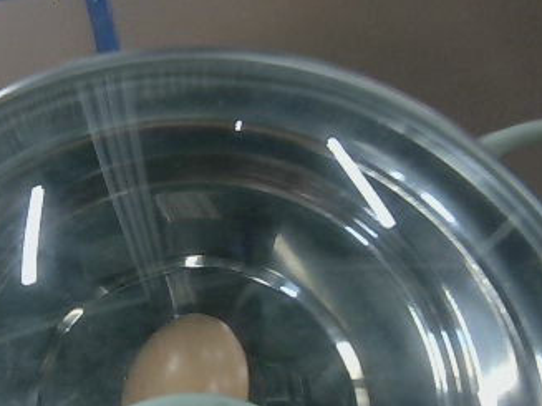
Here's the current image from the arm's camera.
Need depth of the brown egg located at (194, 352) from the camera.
~0.265 m

